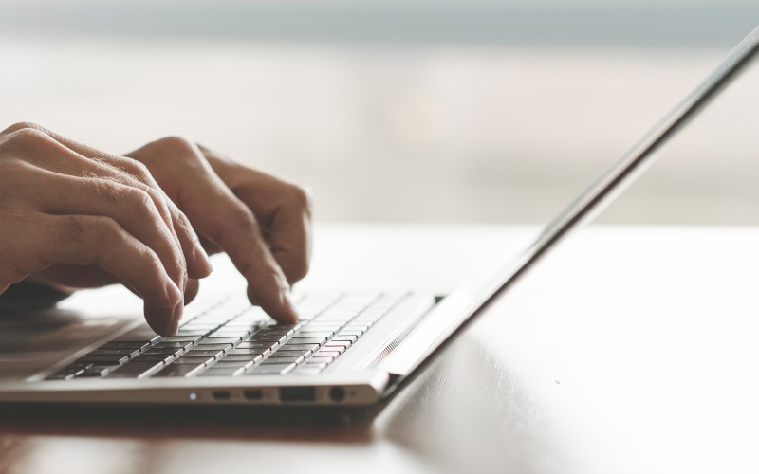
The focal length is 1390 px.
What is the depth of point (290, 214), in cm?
72.7
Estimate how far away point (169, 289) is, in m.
0.56
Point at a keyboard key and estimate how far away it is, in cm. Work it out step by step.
Pixel: (136, 370)
Edge pixels: (108, 374), (162, 365)
Size in the image = sqrt((162 - 108)^2 + (374 - 365)^2) = 55 px
True size ≈ 2.1 cm
Distance = focal length * true size / size in the image = 1390 * 2.1 / 55 = 53.1 cm
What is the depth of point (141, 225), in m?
0.57
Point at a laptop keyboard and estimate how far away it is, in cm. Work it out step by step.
Pixel: (240, 341)
Edge pixels: (46, 378), (405, 296)
Size in the image = sqrt((405 - 46)^2 + (378 - 296)^2) = 368 px
True size ≈ 15.1 cm
Distance = focal length * true size / size in the image = 1390 * 15.1 / 368 = 57.0 cm
